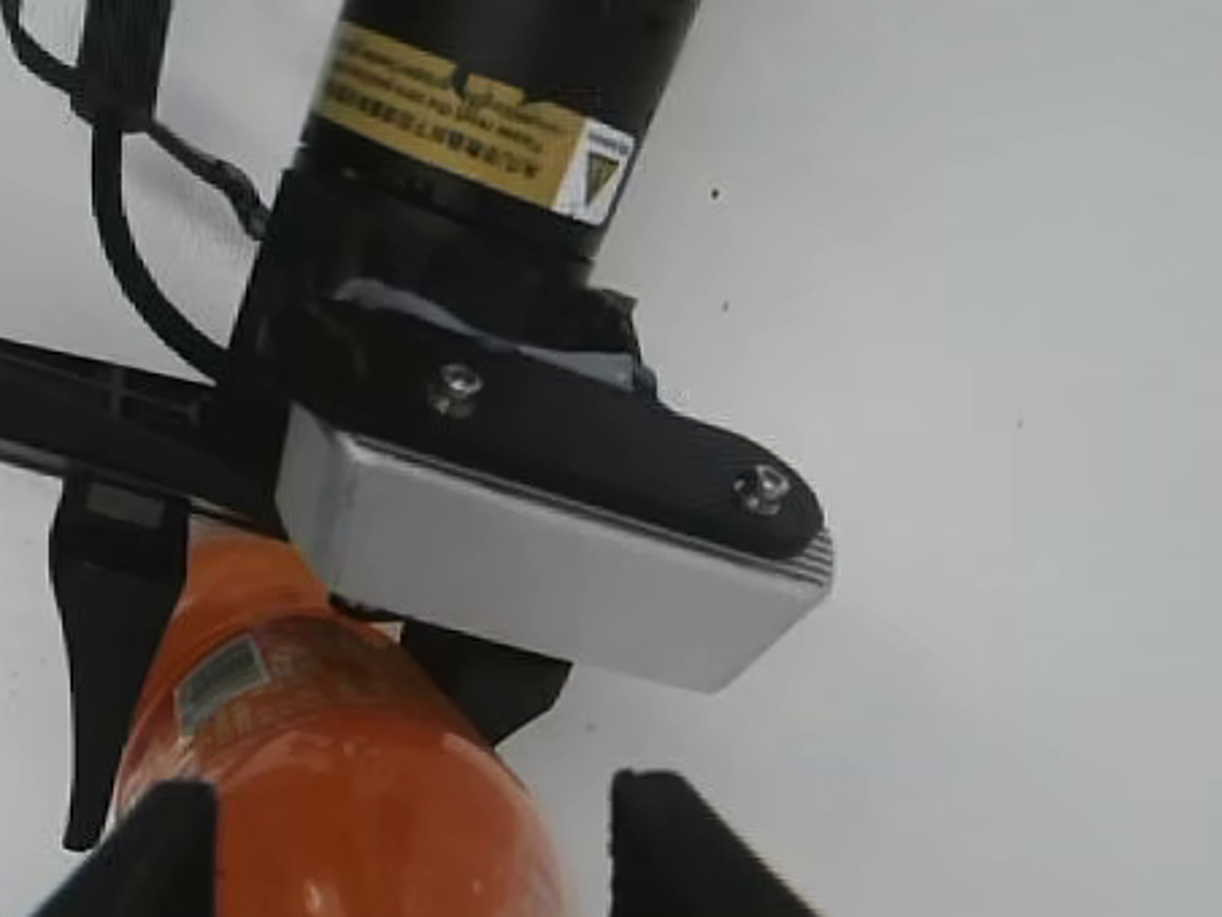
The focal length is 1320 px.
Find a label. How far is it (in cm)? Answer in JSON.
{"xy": [474, 128], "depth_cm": 19.4}
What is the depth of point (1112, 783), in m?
0.392
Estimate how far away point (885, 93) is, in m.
0.351
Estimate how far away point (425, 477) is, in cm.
14.5
